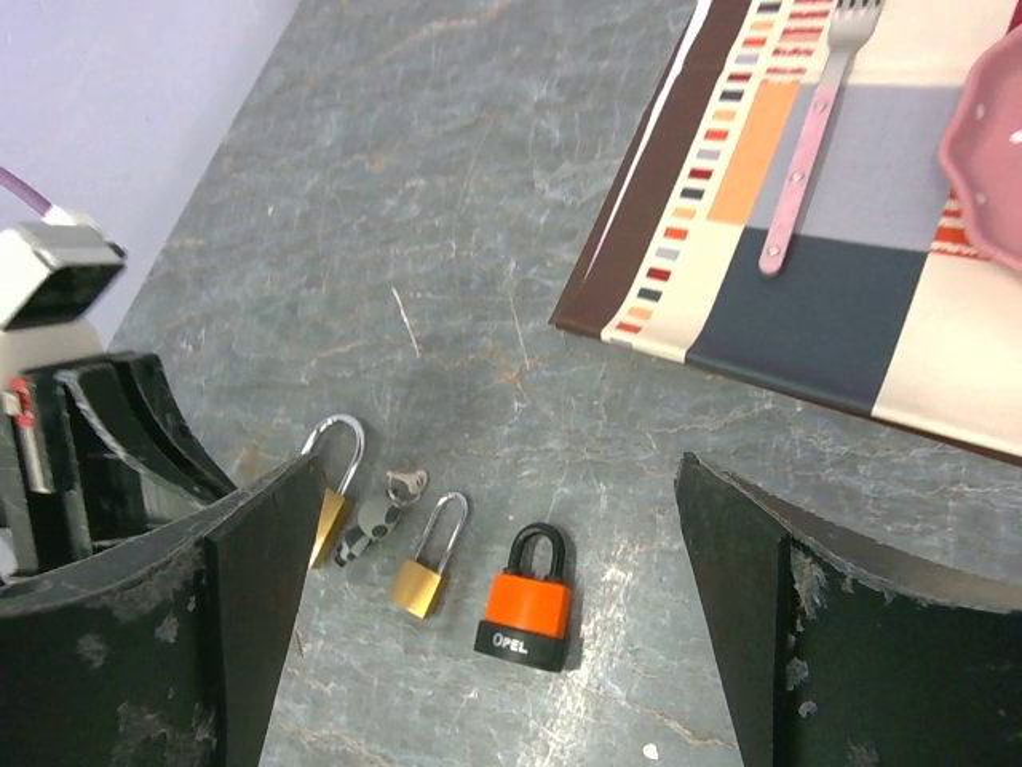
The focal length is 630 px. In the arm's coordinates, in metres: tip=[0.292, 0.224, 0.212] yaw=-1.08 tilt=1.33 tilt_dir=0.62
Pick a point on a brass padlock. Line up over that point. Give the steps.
Brass padlock: at (336, 510)
Where the gripper would land: (685, 574)
Gap right in the picture ≈ -0.218 m
Gap up in the picture ≈ 0.055 m
Picture right, in the arm's axes = (cos(yaw), sin(yaw)) = (cos(-1.08), sin(-1.08)) = (0.471, -0.882)
Picture up, in the arm's axes = (-sin(yaw), cos(yaw)) = (0.882, 0.471)
Move = gap right * picture right + gap up * picture up = -0.218 * (0.471, -0.882) + 0.055 * (0.882, 0.471) = (-0.054, 0.218) m
Goal = tip + move = (0.292, 0.224) + (-0.054, 0.218) = (0.238, 0.442) m
Length of the move = sqrt((-0.054)^2 + 0.218^2) = 0.225 m
Already lined up (within 0.02 m)? 0.225 >= 0.02, so no
